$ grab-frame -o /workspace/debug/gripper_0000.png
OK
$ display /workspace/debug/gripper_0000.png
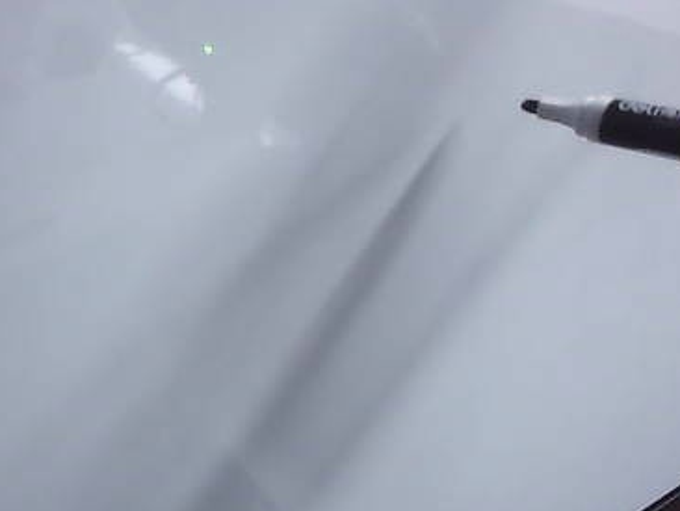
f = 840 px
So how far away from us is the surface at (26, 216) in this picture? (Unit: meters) 0.234 meters
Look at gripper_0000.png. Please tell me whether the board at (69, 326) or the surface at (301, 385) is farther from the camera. The surface at (301, 385)
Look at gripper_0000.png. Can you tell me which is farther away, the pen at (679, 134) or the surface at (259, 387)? The surface at (259, 387)
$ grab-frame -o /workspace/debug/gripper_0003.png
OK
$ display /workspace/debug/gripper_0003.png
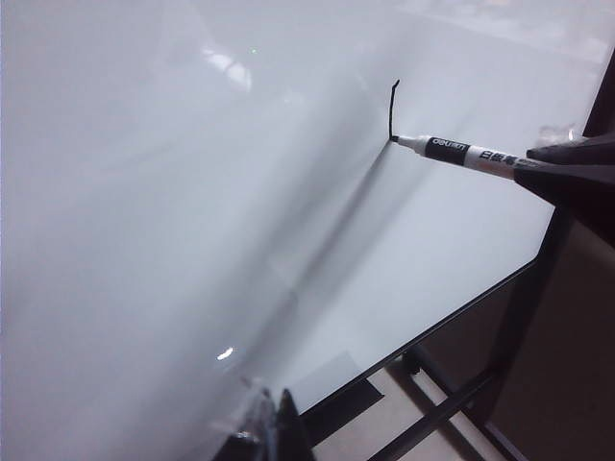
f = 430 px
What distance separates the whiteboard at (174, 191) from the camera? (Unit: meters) 0.246 meters
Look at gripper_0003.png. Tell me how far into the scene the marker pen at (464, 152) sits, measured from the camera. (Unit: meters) 0.286 meters
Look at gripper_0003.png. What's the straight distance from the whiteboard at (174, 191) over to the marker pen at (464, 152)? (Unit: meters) 0.184 meters
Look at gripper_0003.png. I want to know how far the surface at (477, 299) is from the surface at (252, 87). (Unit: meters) 0.471 meters
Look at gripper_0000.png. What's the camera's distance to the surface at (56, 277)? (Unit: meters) 0.248 meters
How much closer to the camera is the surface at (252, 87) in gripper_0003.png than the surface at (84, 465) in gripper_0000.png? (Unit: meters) 0.049 meters
